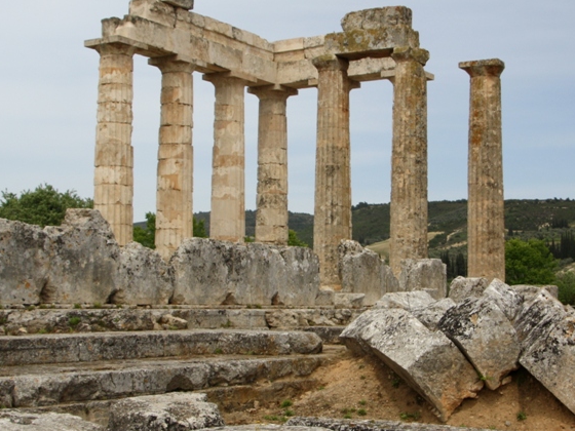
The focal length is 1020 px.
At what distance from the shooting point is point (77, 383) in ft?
26.2

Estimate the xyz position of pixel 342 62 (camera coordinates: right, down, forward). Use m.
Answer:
(1.11, -3.08, 20.67)

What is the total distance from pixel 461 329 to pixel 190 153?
15441mm

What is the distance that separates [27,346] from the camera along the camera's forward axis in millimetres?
8915

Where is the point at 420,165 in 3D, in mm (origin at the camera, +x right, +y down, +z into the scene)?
(2728, -1024, 20958)

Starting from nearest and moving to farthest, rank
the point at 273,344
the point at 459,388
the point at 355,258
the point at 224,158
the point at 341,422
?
the point at 341,422
the point at 459,388
the point at 273,344
the point at 355,258
the point at 224,158

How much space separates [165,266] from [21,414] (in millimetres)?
5665

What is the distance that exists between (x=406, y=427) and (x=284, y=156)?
19925 millimetres

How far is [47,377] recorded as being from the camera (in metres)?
7.83

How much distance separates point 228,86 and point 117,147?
3849 millimetres

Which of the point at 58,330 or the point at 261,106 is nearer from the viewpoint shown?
the point at 58,330

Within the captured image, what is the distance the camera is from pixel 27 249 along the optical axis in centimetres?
1053

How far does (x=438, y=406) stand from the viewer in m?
8.78

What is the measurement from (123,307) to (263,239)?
14465 mm

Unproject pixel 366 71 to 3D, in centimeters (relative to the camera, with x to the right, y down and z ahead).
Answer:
(189, -346, 2466)

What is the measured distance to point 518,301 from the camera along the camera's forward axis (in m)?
9.66

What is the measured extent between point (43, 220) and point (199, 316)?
1369 inches

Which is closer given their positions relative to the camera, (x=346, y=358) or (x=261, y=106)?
(x=346, y=358)

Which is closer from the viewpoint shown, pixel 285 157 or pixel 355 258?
pixel 355 258

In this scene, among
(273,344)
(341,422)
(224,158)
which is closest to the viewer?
(341,422)

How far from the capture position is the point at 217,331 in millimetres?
10801

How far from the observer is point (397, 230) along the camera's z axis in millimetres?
20966

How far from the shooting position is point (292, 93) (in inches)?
1040
